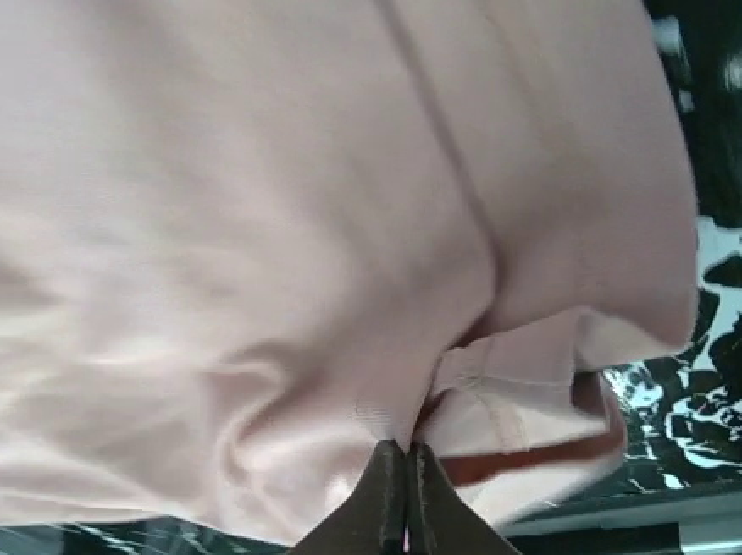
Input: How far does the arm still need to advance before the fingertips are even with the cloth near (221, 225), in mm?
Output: 52 millimetres.
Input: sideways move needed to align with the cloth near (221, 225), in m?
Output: Left: 0.046 metres.
